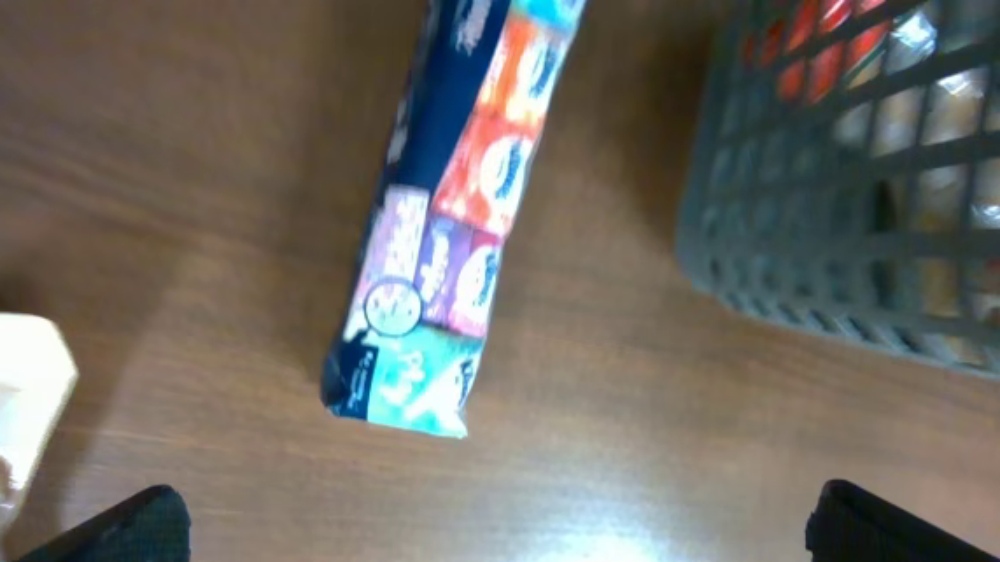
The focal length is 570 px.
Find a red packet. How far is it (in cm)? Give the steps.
Location: (485, 172)
Edges: (469, 223), (505, 121)
Span in the image = sqrt((505 - 469)^2 + (223 - 121)^2) = 108 px
True span: about 5.3 cm
Distance = focal length * true span / span in the image = 570 * 5.3 / 108 = 28.0 cm
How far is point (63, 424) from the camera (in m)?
0.267
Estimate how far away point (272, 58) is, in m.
0.287
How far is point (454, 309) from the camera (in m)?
0.274
